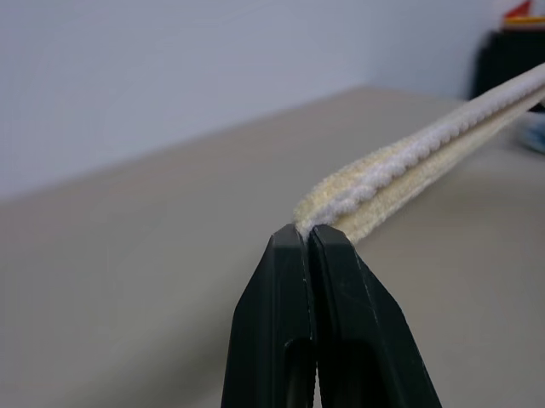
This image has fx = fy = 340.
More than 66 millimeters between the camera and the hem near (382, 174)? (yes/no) yes
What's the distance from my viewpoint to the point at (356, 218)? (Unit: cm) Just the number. 11.1
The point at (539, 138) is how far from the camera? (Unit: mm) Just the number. 473
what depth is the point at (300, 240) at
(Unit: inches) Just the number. 3.3
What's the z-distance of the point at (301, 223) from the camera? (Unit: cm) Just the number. 9.7
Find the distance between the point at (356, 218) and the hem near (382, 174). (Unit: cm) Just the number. 1.7
